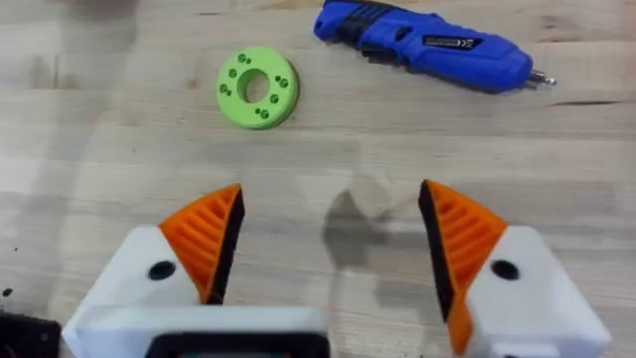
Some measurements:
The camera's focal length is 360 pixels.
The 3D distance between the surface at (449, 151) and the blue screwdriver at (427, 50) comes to 99 mm.
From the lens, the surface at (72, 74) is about 468 mm away.
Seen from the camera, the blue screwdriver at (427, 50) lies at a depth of 325 mm.
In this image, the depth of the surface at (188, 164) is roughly 419 mm.
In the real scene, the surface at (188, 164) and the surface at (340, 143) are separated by 179 mm, point to point.
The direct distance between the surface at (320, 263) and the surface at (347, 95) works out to 177 mm.
